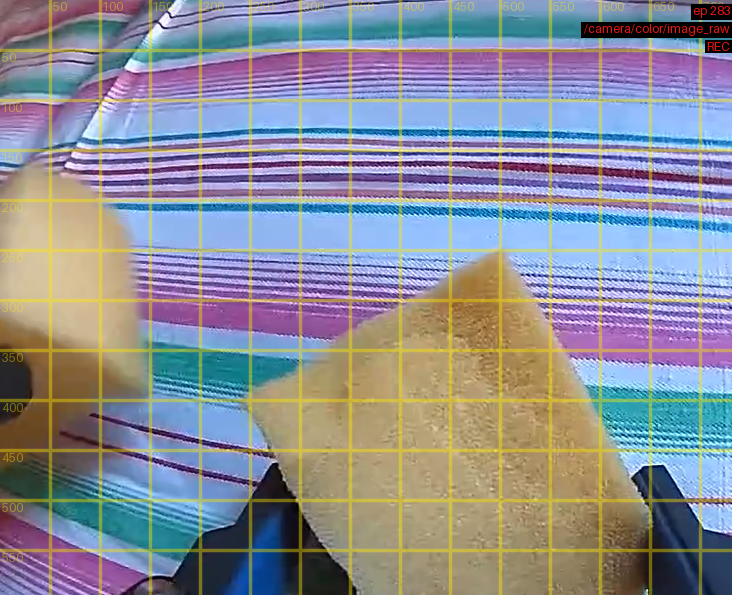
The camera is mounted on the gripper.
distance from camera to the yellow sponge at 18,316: 12.0 centimetres
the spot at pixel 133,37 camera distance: 25.9 centimetres
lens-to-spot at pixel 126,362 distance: 13.9 centimetres
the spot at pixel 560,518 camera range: 9.0 centimetres
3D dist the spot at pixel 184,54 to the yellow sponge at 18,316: 15.6 centimetres
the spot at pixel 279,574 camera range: 9.8 centimetres
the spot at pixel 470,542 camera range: 9.1 centimetres
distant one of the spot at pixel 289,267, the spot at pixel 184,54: The spot at pixel 184,54
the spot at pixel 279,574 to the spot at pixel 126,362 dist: 6.8 centimetres
